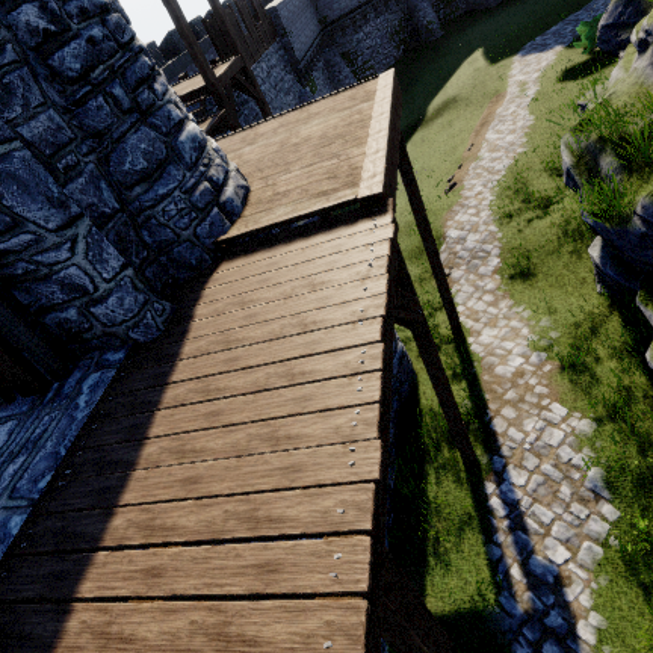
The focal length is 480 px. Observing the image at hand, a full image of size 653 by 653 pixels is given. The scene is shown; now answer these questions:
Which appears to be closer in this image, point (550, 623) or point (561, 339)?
point (550, 623)

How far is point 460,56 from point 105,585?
32.9 meters

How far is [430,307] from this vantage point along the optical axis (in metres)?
13.6

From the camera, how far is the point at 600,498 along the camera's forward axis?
25.5 feet

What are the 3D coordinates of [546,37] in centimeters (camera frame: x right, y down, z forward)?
(1130, -1487, 2440)

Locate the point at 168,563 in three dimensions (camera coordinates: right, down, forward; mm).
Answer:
(-1022, 1531, 3181)

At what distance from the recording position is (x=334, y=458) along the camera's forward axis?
326 cm

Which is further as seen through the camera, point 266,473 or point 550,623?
point 550,623

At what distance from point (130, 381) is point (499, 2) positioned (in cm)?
4066

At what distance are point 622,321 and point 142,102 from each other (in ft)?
30.5

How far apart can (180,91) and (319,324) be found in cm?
1363

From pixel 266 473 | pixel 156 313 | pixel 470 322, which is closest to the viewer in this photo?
pixel 266 473

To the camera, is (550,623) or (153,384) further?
(550,623)

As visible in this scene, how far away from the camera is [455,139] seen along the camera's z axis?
2198 centimetres

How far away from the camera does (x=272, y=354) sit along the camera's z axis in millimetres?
4383

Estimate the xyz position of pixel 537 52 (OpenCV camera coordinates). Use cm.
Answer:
(1035, -1347, 2333)

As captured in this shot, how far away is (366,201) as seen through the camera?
18.6 feet

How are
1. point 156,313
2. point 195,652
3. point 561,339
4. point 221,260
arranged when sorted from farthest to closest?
point 561,339
point 221,260
point 156,313
point 195,652

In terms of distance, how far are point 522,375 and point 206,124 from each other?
10.2 metres

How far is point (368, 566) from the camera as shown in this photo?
265 cm

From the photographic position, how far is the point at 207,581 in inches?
117

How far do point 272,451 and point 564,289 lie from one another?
993 centimetres

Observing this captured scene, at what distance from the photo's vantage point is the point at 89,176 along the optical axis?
5.32 metres
